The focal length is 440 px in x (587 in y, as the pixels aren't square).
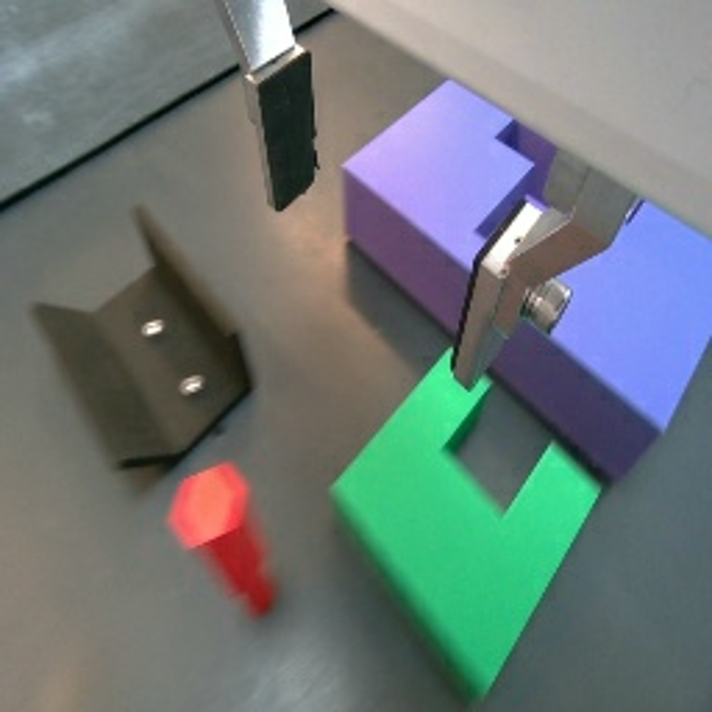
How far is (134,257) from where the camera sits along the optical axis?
1.148 feet

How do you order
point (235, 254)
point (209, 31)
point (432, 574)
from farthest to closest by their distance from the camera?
point (209, 31) → point (235, 254) → point (432, 574)

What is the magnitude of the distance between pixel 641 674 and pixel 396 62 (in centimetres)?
45.8

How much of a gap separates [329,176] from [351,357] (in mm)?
152

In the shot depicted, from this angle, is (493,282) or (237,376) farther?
(237,376)

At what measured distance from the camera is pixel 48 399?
29.1 cm

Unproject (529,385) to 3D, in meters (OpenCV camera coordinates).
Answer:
(0.113, 0.014, 0.270)

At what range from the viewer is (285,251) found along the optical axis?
1.147 ft

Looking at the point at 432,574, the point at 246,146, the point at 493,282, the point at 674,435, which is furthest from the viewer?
the point at 246,146

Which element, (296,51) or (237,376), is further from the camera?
(237,376)

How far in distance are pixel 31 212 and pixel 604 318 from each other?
1.474 ft

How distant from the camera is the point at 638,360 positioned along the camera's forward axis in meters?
0.232

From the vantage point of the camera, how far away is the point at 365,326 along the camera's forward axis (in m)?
0.314

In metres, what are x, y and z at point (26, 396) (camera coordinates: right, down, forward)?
(-0.219, 0.021, 0.292)

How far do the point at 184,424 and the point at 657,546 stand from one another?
283 mm

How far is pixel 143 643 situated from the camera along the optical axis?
0.223m

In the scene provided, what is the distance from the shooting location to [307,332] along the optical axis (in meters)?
0.313

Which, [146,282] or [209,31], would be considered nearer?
[146,282]

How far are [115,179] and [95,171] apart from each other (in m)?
0.024

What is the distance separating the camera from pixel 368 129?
423 millimetres

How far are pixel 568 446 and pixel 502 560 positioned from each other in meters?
0.091

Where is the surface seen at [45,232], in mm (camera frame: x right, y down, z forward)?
(-257, -79, 365)

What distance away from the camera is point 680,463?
10.36 inches
